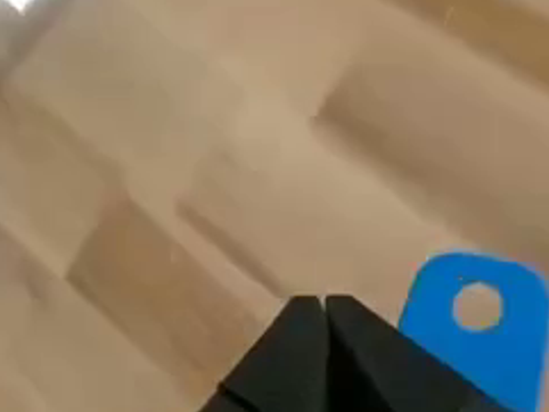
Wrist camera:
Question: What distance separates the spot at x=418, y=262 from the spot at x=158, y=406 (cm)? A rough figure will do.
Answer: 10 cm

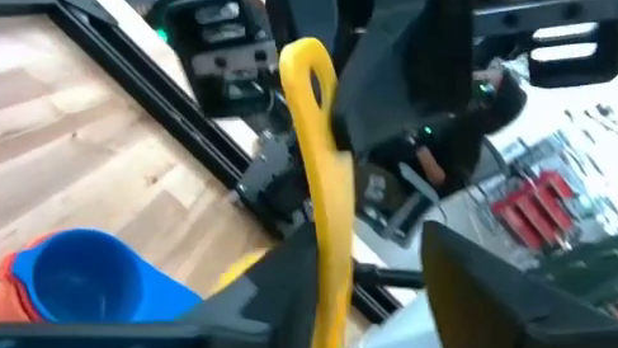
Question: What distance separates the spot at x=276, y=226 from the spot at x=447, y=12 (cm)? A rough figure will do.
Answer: 46 cm

